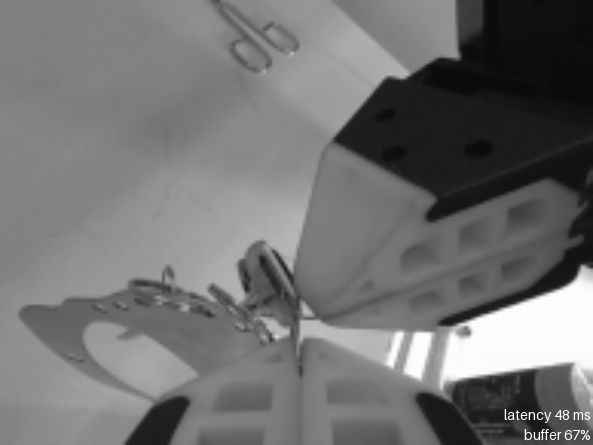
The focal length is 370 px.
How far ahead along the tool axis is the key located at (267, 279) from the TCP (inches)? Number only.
0.6

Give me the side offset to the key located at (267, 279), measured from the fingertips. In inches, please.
left 0.4

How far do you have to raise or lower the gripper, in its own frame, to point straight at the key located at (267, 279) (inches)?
up 0.5

